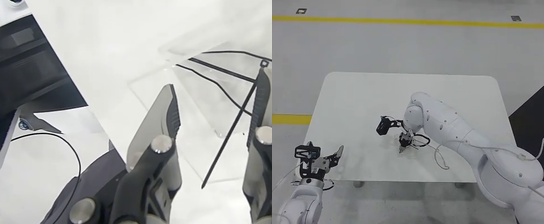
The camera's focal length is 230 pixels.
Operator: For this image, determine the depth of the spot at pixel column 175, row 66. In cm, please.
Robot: 16.3
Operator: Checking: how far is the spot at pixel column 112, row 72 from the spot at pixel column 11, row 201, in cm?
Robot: 335.6
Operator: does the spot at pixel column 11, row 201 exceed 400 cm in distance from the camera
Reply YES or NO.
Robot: NO
